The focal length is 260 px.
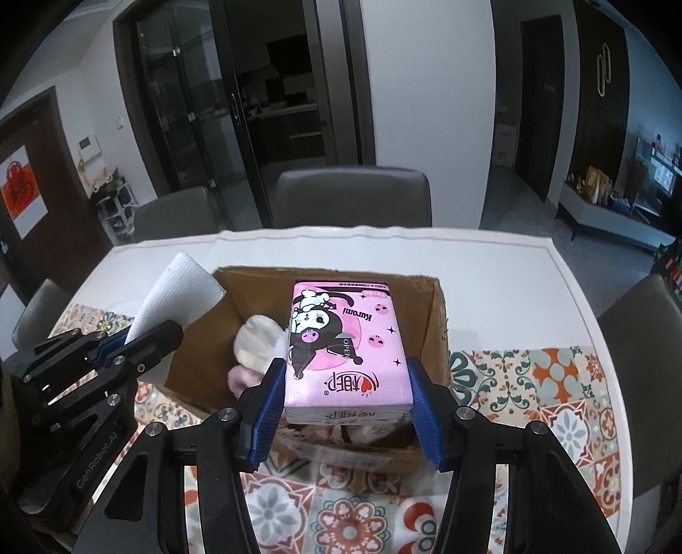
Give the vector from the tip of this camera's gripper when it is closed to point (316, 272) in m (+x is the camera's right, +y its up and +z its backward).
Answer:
(-0.027, 0.055, -0.106)

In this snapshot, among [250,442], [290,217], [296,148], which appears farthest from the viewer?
[296,148]

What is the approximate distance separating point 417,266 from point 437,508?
0.37 meters

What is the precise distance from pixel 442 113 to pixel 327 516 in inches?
52.77

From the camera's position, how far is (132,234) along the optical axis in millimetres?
1407

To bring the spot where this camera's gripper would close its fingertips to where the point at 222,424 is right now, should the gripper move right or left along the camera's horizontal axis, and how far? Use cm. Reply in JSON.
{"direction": "left", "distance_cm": 3.9}

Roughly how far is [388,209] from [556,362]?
0.43 metres

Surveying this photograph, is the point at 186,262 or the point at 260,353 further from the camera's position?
the point at 260,353

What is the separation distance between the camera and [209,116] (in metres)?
1.14

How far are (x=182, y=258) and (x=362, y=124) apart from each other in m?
1.20

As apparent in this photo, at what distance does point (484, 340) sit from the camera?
32.2 centimetres

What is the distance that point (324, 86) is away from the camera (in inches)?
42.80

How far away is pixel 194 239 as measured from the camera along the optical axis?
612 millimetres

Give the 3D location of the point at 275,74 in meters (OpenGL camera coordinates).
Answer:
(-0.900, 2.864, -2.451)

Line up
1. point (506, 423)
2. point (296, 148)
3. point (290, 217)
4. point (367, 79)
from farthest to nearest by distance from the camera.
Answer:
1. point (296, 148)
2. point (367, 79)
3. point (290, 217)
4. point (506, 423)

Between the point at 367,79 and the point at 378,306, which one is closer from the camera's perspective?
the point at 378,306

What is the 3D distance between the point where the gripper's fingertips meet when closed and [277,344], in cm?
13.2

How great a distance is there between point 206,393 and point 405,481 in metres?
0.23

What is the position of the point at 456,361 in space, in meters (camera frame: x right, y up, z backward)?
(0.144, -0.087, -0.309)

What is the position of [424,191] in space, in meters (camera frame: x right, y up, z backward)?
(0.163, 0.211, -0.495)

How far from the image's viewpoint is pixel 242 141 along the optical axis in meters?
1.23

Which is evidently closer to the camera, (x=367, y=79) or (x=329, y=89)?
(x=367, y=79)

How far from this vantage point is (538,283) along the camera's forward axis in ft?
1.24

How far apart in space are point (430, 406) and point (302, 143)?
11.090 ft

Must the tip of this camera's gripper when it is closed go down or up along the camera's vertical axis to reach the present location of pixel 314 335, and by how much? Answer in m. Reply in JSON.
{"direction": "up", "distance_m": 0.018}

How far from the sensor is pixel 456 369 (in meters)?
0.30

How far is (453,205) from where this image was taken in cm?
125.7
